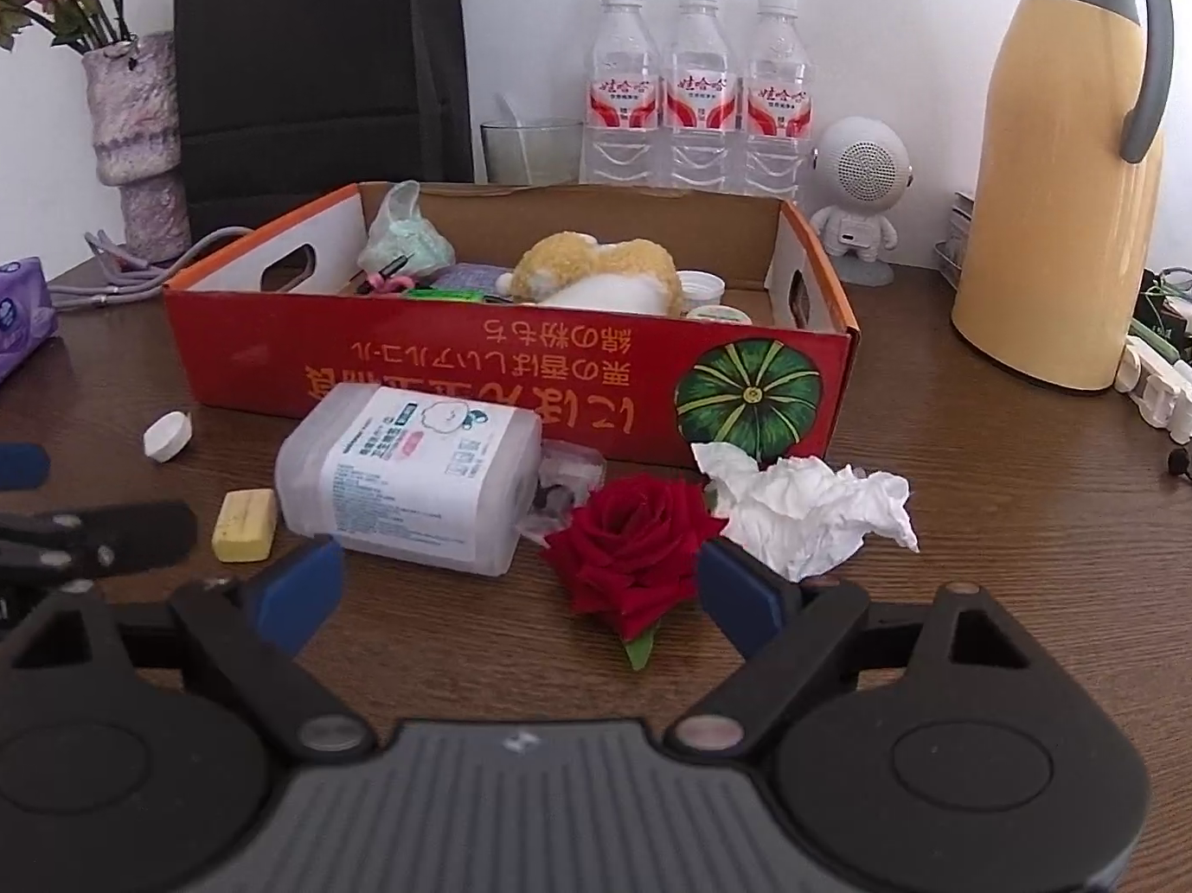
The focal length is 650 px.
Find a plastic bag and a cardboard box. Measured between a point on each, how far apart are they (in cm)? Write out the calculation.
Plastic bag: pixel (399, 231), depth: about 42.1 cm
Cardboard box: pixel (264, 321), depth: about 28.2 cm
Gap in the image plane: about 8.4 cm
Depth gap = 42.1 - 28.2 = 13.9 cm
Total distance = sqrt(gap in the image plane^2 + depth gap^2) = sqrt(8.4^2 + 13.9^2) = 16.2 cm
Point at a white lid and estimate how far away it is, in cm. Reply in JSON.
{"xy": [769, 1], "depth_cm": 41.0}
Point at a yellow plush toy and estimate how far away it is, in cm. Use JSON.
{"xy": [567, 271], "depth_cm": 35.3}
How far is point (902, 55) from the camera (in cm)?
42.4
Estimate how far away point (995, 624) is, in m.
0.067
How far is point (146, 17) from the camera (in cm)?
54.9
